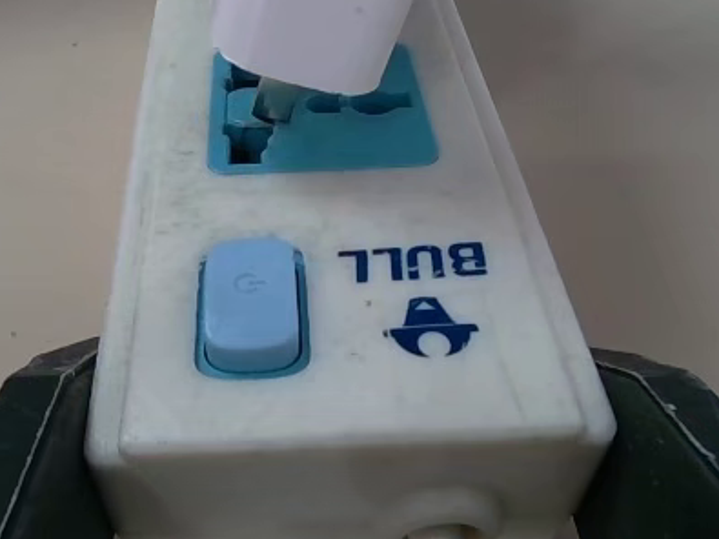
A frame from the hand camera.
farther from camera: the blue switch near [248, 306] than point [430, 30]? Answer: No.
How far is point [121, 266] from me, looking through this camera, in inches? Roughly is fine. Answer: Around 3 inches.
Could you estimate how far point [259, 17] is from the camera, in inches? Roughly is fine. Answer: Looks like 3 inches.
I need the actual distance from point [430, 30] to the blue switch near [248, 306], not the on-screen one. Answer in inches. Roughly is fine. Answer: That's roughly 3 inches.
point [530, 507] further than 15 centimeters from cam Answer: No.
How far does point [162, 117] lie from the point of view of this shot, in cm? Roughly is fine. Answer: Somewhere near 10 centimeters.
